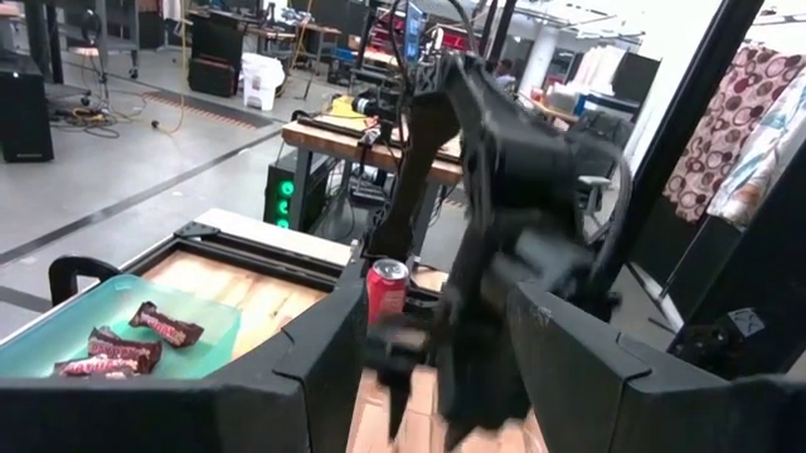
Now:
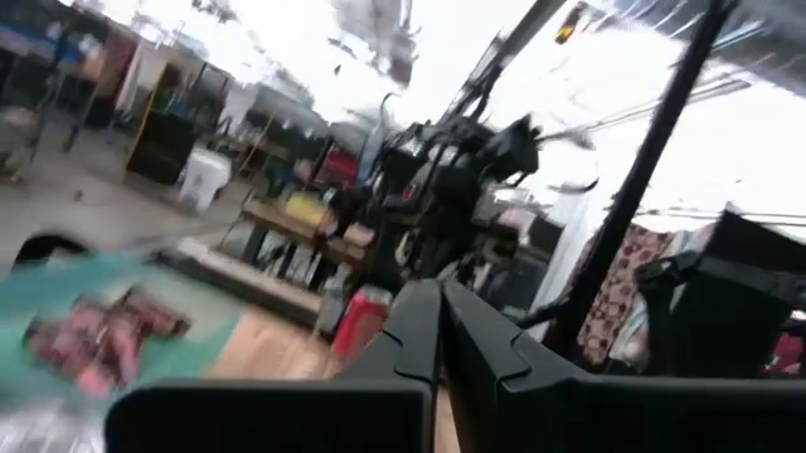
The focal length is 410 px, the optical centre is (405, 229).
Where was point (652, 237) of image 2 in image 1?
[779, 63]
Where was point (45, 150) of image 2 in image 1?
[116, 82]
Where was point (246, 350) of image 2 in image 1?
[261, 337]
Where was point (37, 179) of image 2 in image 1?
[117, 115]
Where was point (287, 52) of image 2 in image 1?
out of view
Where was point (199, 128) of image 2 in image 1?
[244, 24]
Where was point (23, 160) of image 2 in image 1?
[100, 98]
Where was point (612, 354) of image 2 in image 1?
[711, 209]
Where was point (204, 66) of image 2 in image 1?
out of view
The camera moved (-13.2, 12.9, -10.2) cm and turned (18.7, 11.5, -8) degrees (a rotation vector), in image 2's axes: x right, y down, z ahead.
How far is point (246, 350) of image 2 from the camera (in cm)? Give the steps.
In image 1: (261, 337)
Lens distortion: small
With the camera's turn undone = (261, 337) rotated by (-18.7, -11.5, 8) degrees = (97, 488)
Disparity in x = 97 - 246 = -149 px
Pixels from centre = 97 - 405 = -308 px
Depth = (focal length * move right - pixels from centre * move ahead) / disparity = (410 * (-13.2) - (-308) * (-10.2)) / (-149) = (-5412 - 3141.6) / (-149) = -8553.6 / (-149) = 57.4 cm
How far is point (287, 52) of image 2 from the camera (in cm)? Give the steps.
In image 1: out of view, so can't triangulate
Depth ~ 513.0 cm
